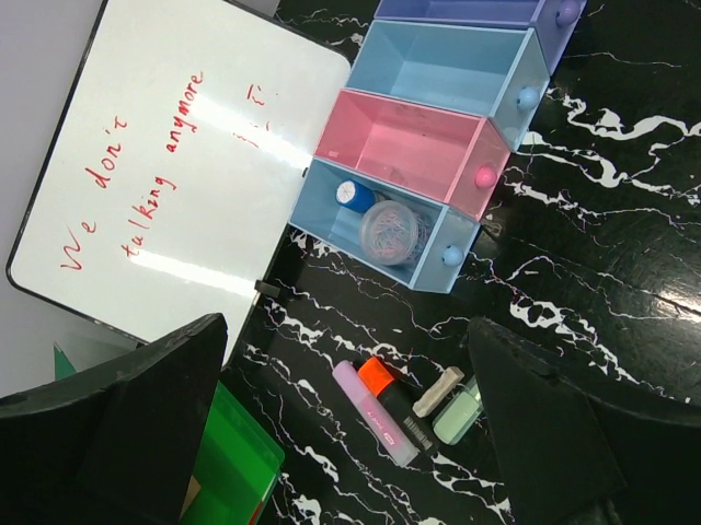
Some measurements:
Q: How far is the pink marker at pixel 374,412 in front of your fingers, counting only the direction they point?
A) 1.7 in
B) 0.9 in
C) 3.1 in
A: C) 3.1 in
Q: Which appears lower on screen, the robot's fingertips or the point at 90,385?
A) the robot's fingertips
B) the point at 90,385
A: B) the point at 90,385
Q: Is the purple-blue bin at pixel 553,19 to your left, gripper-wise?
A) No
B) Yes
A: A) No
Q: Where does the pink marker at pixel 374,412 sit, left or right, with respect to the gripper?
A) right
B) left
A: A) right
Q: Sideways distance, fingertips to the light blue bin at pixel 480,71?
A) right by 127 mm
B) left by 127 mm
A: A) right by 127 mm
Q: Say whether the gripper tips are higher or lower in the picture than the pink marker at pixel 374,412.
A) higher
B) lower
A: A) higher
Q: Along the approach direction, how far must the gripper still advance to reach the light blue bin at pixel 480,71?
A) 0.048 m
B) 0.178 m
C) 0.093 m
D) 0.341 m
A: D) 0.341 m
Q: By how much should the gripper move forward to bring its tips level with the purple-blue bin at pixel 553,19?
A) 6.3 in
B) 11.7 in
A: B) 11.7 in
